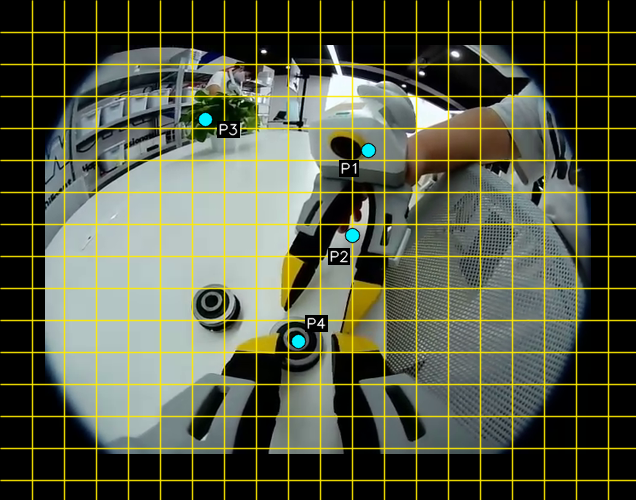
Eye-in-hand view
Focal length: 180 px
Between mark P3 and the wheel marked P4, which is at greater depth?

mark P3

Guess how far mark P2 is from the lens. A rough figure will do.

0.27 m

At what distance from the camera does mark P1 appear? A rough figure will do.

0.10 m

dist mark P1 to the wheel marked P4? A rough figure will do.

0.15 m

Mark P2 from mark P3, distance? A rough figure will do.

0.72 m

